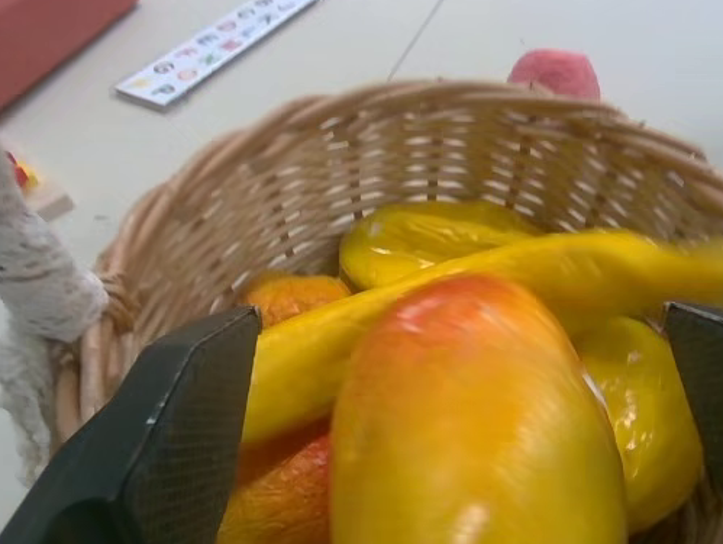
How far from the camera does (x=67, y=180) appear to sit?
0.371m

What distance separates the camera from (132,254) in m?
0.170

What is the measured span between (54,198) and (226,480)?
1.059 feet

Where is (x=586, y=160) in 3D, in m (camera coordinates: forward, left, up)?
(0.208, -0.083, 0.042)

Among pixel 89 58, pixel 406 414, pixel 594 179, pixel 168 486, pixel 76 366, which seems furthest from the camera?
pixel 89 58

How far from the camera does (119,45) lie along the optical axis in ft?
1.604

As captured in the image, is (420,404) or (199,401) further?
(420,404)

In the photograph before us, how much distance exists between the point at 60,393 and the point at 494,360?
10.7cm

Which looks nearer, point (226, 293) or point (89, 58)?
point (226, 293)

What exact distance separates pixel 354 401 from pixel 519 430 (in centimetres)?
3.5

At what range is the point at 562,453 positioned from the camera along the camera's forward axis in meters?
0.100

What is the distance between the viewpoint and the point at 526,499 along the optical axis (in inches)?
3.64

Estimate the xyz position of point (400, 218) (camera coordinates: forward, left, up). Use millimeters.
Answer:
(236, -16, 22)

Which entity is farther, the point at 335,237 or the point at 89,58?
the point at 89,58

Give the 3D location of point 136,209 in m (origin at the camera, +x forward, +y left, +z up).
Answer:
(0.181, 0.069, 0.019)

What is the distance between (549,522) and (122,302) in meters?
0.122

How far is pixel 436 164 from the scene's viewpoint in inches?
9.26

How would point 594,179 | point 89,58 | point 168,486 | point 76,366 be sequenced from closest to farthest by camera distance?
1. point 168,486
2. point 76,366
3. point 594,179
4. point 89,58

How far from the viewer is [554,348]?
4.79 inches

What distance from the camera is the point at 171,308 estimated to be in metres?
0.190

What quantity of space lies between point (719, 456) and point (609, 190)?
14.4cm

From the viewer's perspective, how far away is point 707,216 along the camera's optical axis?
0.172 m

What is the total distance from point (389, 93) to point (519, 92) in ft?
0.158
